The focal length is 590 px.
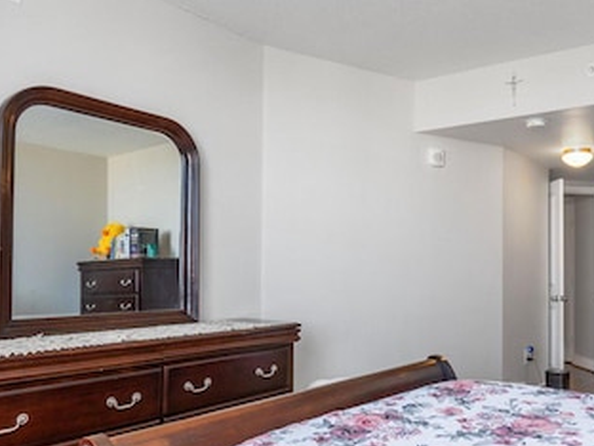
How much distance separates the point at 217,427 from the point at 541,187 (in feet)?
14.5

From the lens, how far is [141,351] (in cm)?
233

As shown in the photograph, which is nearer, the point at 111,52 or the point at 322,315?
the point at 111,52

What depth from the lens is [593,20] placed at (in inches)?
116

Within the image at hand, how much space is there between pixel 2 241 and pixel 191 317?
945mm

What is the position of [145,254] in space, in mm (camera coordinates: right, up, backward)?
(-695, -157, -2941)

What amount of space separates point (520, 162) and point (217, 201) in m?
2.72

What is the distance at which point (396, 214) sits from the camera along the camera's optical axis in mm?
3980

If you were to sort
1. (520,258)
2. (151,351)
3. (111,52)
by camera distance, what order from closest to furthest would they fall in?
(151,351), (111,52), (520,258)

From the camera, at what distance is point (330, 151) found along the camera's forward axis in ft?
12.3

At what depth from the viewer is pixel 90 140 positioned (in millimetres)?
2804

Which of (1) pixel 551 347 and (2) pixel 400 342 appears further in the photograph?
(1) pixel 551 347

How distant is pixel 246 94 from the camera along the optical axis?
348 cm

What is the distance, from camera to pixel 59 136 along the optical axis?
2688mm

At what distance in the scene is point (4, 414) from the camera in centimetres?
202

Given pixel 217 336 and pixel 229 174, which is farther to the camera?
pixel 229 174

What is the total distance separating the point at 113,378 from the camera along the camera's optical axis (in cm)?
227

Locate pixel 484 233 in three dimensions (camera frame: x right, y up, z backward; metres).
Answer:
(1.44, -0.08, -4.34)

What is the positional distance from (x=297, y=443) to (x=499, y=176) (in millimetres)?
3596

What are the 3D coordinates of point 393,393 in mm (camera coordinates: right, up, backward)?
(345, -608, -2034)

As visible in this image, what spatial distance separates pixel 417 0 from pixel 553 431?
2182mm

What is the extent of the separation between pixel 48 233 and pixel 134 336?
0.57 metres

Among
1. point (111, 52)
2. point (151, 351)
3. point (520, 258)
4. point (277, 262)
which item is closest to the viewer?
point (151, 351)
